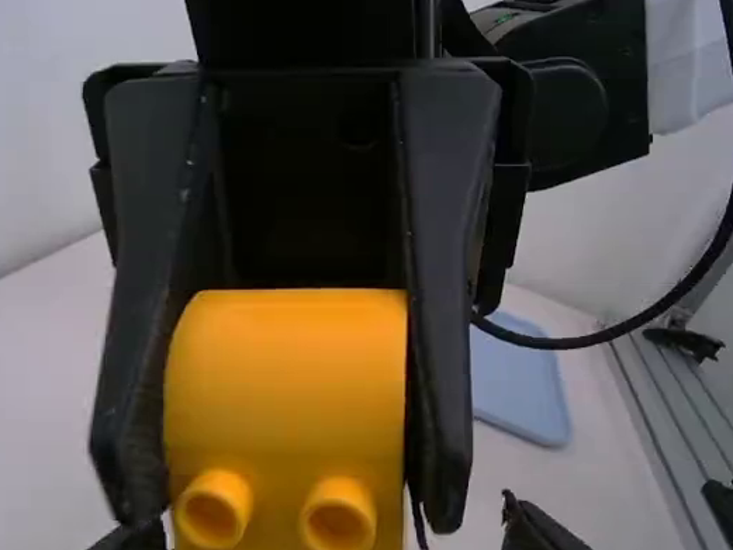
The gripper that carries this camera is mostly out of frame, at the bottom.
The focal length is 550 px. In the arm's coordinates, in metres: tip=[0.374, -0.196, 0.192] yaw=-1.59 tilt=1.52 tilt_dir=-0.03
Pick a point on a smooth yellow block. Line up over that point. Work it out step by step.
Smooth yellow block: pixel (287, 391)
Where the gripper would land: (335, 533)
Offset right in the picture ≈ -0.015 m
Offset up in the picture ≈ -0.011 m, ignoring height (the point only appears above the landing spot because of the viewpoint)
Picture right, in the arm's axes = (cos(yaw), sin(yaw)) = (cos(-1.59), sin(-1.59)) = (-0.019, -1.000)
Picture up, in the arm's axes = (-sin(yaw), cos(yaw)) = (1.000, -0.019)
Move = offset right · picture right + offset up · picture up = -0.015 · (-0.019, -1.000) + (-0.011) · (1.000, -0.019) = (-0.011, 0.015) m
Goal = tip + move = (0.374, -0.196) + (-0.011, 0.015) = (0.363, -0.181) m
Distance to move = √((-0.011)² + 0.015²) = 0.019 m
Already lined up (within 0.02 m)? 0.019 < 0.02, so yes
